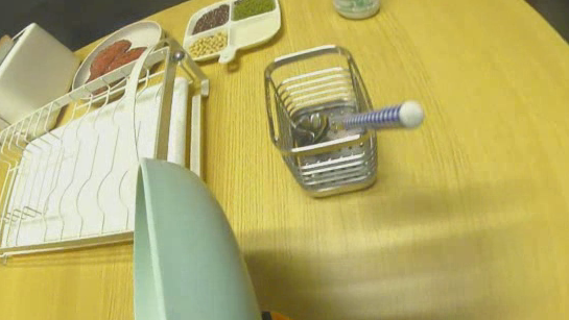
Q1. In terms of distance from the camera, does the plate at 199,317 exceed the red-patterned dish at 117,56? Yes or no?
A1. no

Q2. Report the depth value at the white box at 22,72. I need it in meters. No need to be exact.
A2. 0.44

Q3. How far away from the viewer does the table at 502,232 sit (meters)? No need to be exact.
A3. 0.24

